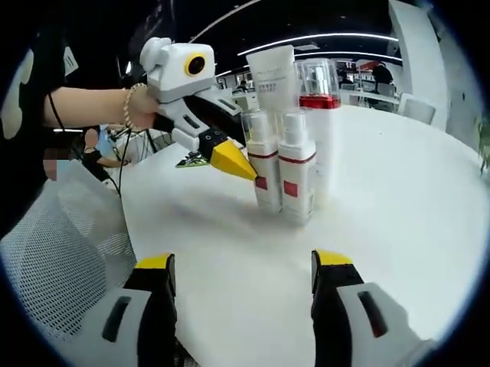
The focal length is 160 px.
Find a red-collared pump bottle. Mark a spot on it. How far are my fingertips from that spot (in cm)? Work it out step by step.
Where the fingertips would meet: pixel (256, 249), depth: about 12.8 cm
Red-collared pump bottle: pixel (296, 149), depth: about 12.0 cm
Ahead = object depth - fingertip depth = 12.0 - 12.8 = -0.8 cm
Right of the fingertips: about 3.1 cm
Down from the fingertips: about -8.2 cm
Total distance = sqrt(ahead^2 + right^2 + down^2) = sqrt((-0.8)^2 + 3.1^2 + (-8.2)^2) = 8.8 cm
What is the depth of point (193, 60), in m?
0.12
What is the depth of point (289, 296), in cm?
10.7
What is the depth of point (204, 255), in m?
0.16
